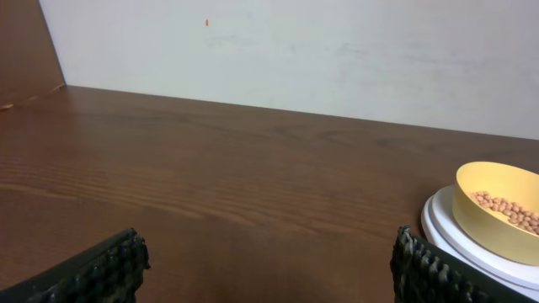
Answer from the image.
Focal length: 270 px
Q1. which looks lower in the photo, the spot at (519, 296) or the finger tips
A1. The spot at (519, 296) is lower in the photo.

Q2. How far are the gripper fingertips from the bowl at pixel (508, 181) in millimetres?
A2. It measures 351 millimetres.

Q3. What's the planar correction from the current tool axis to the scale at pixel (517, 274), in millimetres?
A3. Shift 224 millimetres to the right and 137 millimetres down.

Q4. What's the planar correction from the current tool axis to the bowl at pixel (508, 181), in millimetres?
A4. To center the bowl at pixel (508, 181) on the tool axis, the gripper moves 274 millimetres to the right and 97 millimetres down.

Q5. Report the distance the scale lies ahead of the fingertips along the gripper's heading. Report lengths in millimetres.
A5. Around 102 millimetres to go.

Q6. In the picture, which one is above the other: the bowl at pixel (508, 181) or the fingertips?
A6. In the picture, the bowl at pixel (508, 181) is above the fingertips.

